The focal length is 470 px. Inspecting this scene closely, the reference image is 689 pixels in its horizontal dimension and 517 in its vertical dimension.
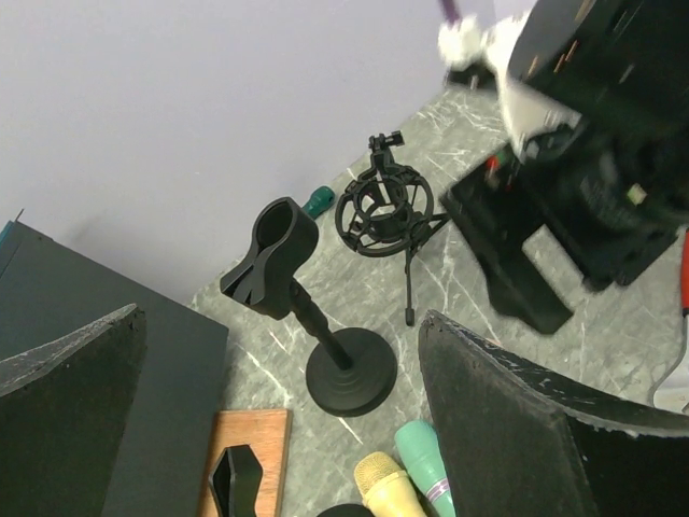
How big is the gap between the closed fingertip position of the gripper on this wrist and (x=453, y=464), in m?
0.065

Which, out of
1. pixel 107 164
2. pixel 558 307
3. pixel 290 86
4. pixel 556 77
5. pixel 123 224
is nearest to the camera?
pixel 556 77

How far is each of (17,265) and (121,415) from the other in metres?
0.421

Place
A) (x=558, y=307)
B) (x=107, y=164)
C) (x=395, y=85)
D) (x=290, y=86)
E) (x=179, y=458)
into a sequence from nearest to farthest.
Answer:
(x=558, y=307), (x=179, y=458), (x=107, y=164), (x=290, y=86), (x=395, y=85)

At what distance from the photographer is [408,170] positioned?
462 millimetres

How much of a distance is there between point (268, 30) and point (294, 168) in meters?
0.204

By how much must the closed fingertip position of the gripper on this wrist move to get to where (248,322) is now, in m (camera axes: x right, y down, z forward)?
(-0.119, 0.073, 0.509)

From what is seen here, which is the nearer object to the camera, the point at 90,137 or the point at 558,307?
the point at 558,307

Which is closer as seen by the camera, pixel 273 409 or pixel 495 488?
pixel 495 488

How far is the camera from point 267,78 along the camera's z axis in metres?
0.640

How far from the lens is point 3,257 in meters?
0.434

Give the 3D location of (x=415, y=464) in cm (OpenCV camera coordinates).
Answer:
(6.4, 19.0, 43.4)

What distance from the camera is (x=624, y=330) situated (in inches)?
19.23

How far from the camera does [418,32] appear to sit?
2.475 ft

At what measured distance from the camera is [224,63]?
596mm

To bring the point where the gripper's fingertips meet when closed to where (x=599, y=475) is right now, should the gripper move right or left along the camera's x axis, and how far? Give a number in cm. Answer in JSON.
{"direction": "right", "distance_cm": 5.5}

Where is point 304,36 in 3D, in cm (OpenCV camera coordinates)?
(-5.7, -30.9, 64.2)

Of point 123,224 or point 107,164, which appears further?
point 123,224

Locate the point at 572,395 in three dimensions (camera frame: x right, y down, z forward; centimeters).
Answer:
(4.0, 2.4, 8.6)

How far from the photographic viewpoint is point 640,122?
170mm

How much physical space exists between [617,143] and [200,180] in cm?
54.7

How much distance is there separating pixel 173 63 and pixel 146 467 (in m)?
0.469

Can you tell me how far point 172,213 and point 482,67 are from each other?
0.510 m

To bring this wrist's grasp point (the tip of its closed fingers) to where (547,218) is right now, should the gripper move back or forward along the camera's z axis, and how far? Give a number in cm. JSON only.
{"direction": "forward", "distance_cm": 10.8}

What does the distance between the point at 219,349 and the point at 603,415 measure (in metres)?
0.565

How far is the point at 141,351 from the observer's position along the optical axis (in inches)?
5.55

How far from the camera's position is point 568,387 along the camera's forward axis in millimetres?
93
